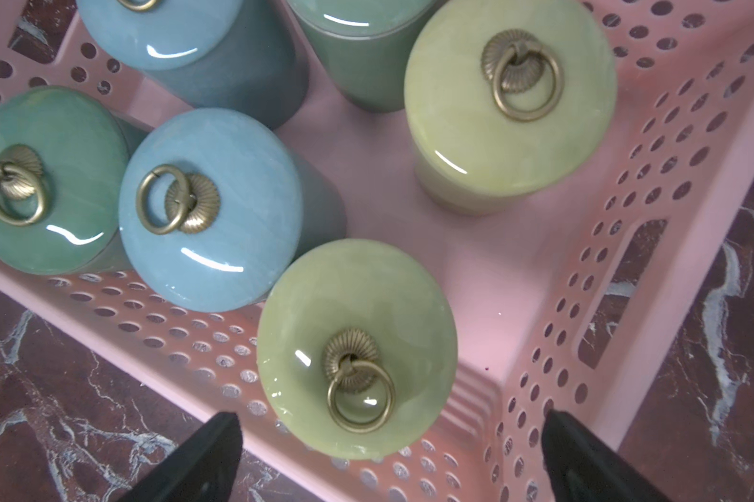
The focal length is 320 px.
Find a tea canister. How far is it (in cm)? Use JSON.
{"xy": [356, 320], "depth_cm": 11.9}
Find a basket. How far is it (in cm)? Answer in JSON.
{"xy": [683, 161], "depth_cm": 14.0}
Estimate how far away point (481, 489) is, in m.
0.169
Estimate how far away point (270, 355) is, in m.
0.124
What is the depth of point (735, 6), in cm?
13.4
